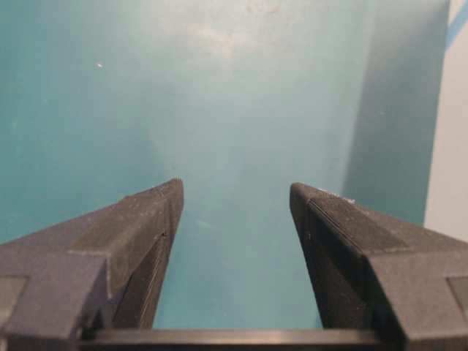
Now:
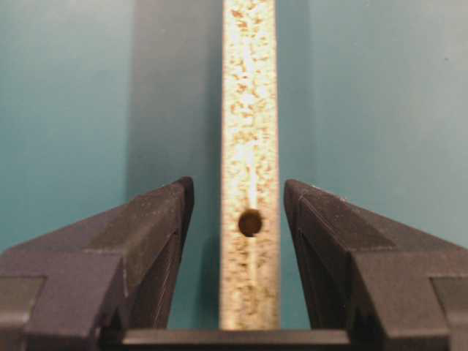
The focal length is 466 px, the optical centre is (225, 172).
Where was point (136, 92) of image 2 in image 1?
[354, 155]
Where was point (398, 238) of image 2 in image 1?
on the gripper
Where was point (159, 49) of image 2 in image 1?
[377, 127]
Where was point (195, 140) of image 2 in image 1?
[397, 206]
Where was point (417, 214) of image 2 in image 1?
out of view
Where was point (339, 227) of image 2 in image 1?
on the gripper
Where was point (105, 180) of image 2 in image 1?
hidden
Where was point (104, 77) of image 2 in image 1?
[330, 137]
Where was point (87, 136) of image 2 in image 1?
[310, 179]
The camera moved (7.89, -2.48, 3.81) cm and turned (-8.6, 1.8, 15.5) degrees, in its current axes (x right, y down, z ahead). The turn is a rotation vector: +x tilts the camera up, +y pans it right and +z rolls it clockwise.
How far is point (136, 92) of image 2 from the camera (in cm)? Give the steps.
Same point in image 1: (354, 155)
Lens distortion: small
Corrected for the turn = (354, 155) rotated by (8.6, -1.8, -15.5) degrees = (322, 53)
Shift in x = 322 - 136 = 186 px
Pixels from centre = 322 - 225 = 97 px
Depth = (focal length * move right - pixels from centre * move ahead) / shift = (466 * 7.89 - 97 * 3.81) / 186 = (3676.74 - 369.57) / 186 = 3307.17 / 186 = 17.8 cm
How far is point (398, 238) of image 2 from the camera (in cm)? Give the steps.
Same point in image 1: it moves with the camera, so can't triangulate
Depth: about 8.7 cm
